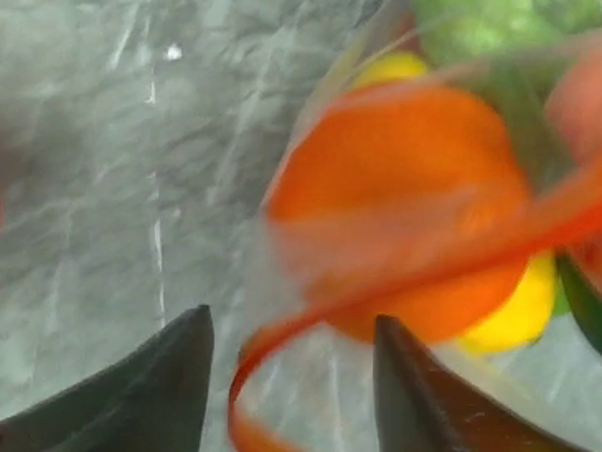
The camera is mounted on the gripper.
Operator: Locate the bag with one point.
Robot: (406,205)
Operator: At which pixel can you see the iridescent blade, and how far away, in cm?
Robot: Not in frame.
